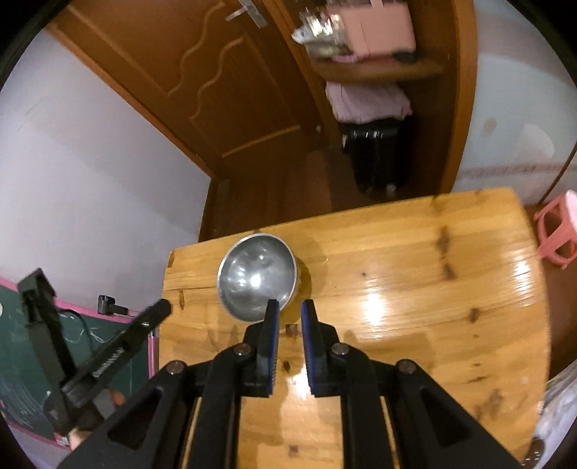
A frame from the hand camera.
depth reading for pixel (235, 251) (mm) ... 287
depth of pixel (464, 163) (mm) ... 481
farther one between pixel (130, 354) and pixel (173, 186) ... pixel (173, 186)
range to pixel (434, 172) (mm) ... 597
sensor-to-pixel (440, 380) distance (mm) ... 177
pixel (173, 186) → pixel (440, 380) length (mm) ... 1361
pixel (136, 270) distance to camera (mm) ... 838
